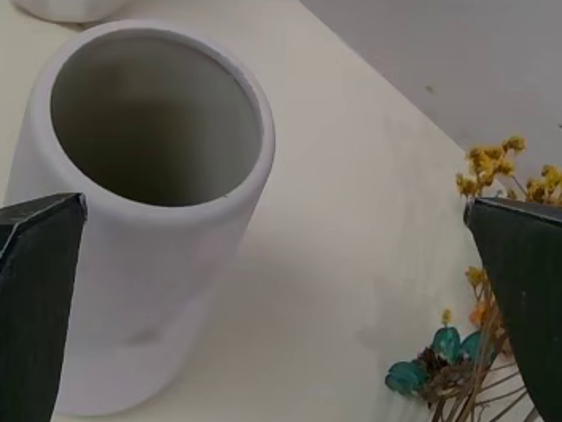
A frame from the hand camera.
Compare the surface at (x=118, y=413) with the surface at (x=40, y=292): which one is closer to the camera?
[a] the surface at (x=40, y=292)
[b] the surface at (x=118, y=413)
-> a
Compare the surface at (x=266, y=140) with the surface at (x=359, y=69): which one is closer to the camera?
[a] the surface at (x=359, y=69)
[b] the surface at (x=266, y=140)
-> b
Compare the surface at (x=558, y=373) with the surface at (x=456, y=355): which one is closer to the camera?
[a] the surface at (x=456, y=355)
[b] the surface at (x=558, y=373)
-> b
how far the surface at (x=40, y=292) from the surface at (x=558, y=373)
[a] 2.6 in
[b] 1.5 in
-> a
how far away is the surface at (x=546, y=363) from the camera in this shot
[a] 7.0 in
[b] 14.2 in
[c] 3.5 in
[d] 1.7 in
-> c
